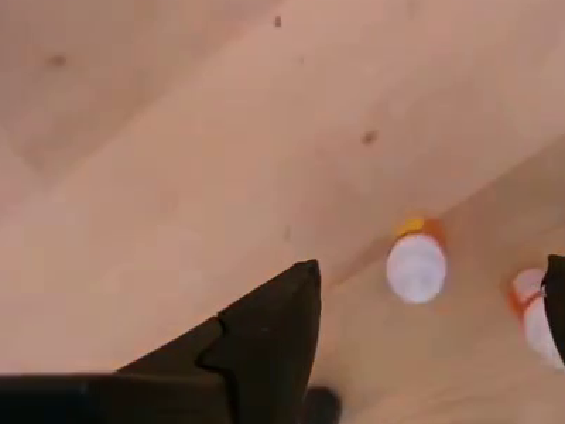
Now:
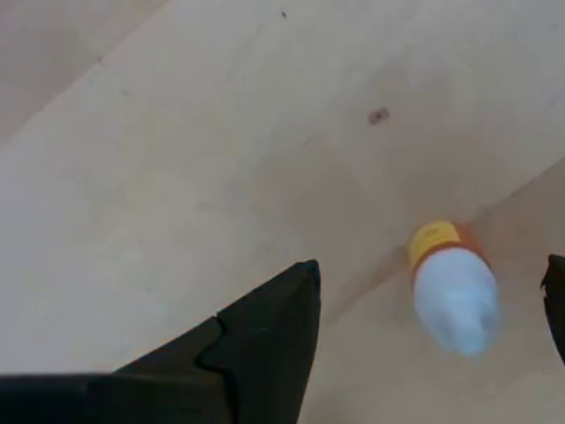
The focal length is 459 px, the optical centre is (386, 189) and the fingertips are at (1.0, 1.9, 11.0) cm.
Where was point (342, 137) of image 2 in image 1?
[342, 154]
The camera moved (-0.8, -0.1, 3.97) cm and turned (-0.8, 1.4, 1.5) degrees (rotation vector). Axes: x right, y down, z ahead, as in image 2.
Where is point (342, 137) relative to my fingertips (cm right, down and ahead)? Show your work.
Match in image 1: (342, 154)
Lens distortion: small
Without the rotation = (342, 154) rotated by (0.8, -1.4, -1.5) degrees = (330, 149)
Disparity in x = 330 - 342 = -12 px
Pixels from centre = 330 - 386 = -56 px
Depth = (focal length · move right - pixels from centre · move ahead) / disparity = (459 · (-0.8) - (-56) · 3.97) / (-12) = (-367.2 - (-222.32)) / (-12) = -144.88 / (-12) = 12.1 cm
Right of the camera = (x - centre x) · depth / focal length = (342 - 386) · 12.1 / 459 = -1.2 cm
Down from the camera = (y - centre y) · depth / focal length = (137 - 189) · 12.1 / 459 = -1.4 cm
From the fingertips = (right, down, depth) - fingertips = (-1.2, -1.4, 12.1) - (1.0, 1.9, 11.0) = (-2.2, -3.3, 1.1) cm
Would closing now pinch that exact spot? no
